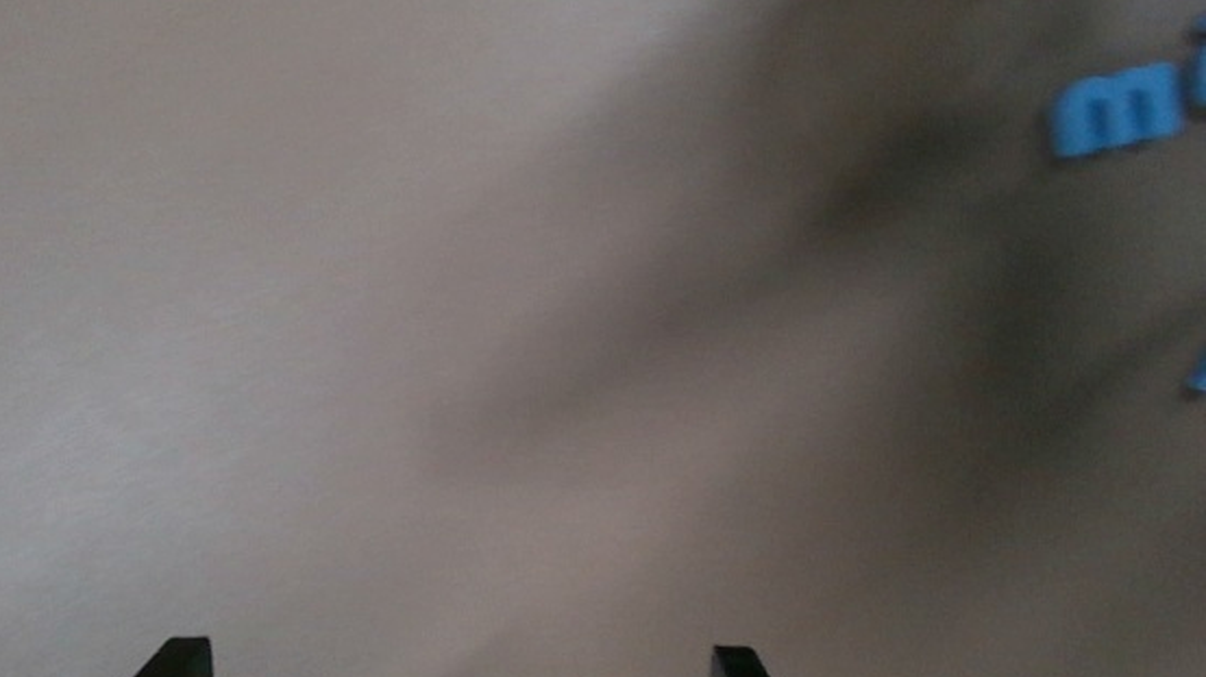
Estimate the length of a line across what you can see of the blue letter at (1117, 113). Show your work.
Physical size ≈ 2.4 cm
Endpoints: (1109, 75), (1125, 145)
Size in the image = √((1125 - 1109)² + (145 - 75)²) = 72 px
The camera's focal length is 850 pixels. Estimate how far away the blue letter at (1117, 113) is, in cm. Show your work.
Depth = focal length × physical size / size in the image = 850 × 2.4 / 72 = 28.3 cm
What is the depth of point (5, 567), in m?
0.293
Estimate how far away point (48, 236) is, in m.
0.280
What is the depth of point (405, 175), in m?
0.280
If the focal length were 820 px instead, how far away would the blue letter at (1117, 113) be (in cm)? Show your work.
Depth = focal length × physical size / size in the image = 820 × 2.4 / 72 = 27.3 cm
